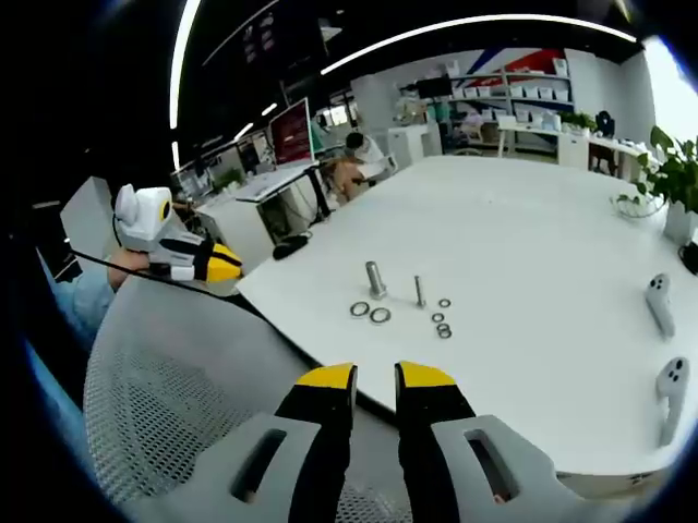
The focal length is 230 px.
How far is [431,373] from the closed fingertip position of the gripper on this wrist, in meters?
0.041

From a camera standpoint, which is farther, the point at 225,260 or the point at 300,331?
the point at 300,331

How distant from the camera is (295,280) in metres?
0.513

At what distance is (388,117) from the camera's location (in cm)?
479.1

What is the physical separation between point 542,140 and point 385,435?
5.817 meters

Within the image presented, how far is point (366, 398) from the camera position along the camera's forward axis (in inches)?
9.90

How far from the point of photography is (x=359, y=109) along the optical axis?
4.834 meters

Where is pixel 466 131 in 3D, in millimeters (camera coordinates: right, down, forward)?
(2246, -2904, 4140)

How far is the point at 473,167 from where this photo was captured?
34.99 inches

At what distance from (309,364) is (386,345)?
0.429ft

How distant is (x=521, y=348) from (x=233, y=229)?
8.249 ft

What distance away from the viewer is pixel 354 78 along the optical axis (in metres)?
4.501

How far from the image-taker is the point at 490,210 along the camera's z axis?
541 millimetres

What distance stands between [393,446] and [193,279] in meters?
0.308

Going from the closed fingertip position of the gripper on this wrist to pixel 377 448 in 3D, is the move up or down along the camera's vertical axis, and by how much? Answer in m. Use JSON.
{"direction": "down", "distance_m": 0.150}

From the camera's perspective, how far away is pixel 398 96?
4.562 m

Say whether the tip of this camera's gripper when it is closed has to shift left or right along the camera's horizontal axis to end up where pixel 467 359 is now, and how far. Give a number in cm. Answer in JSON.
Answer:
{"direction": "right", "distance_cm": 12.0}

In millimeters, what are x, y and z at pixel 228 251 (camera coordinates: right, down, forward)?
(-196, -17, 292)

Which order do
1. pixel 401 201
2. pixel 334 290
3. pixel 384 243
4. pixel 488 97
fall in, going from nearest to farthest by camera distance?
pixel 334 290 < pixel 384 243 < pixel 401 201 < pixel 488 97

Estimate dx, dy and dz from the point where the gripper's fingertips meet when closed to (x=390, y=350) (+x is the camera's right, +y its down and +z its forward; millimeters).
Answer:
(25, 66, 175)

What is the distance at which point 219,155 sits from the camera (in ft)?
14.107

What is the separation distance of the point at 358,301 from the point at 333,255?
0.188 metres

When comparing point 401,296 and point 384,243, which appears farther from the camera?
point 384,243

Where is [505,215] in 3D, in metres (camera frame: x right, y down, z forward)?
(0.360, -0.121, 0.503)

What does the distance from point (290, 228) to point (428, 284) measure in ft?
8.006

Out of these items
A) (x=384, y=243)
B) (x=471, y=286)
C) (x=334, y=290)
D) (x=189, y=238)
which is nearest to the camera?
(x=189, y=238)

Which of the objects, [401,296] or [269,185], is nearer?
[401,296]
